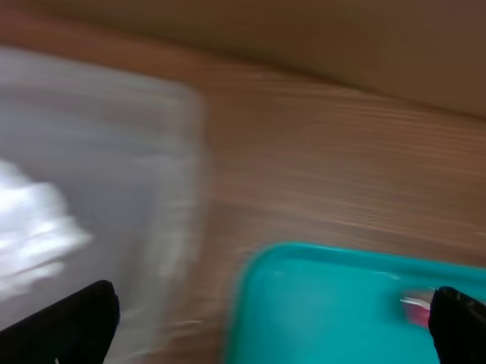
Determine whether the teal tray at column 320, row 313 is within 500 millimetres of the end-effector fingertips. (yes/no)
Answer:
yes
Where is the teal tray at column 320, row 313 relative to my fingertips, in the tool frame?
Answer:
right: 41 millimetres / down: 163 millimetres / forward: 142 millimetres
